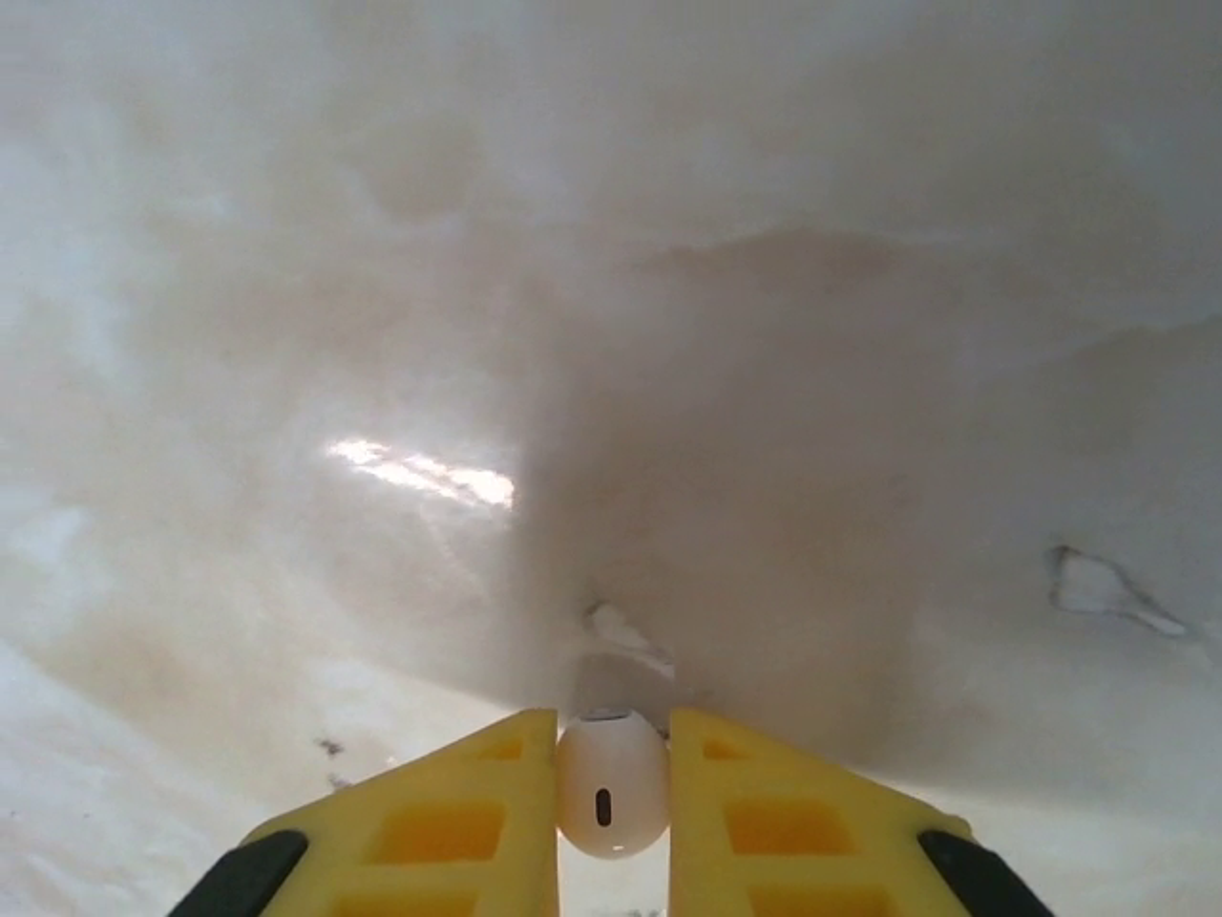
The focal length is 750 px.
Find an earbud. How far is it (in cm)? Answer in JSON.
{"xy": [613, 763], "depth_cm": 8.6}
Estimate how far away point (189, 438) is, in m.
0.092
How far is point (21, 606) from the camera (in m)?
0.111
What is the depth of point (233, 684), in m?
0.109
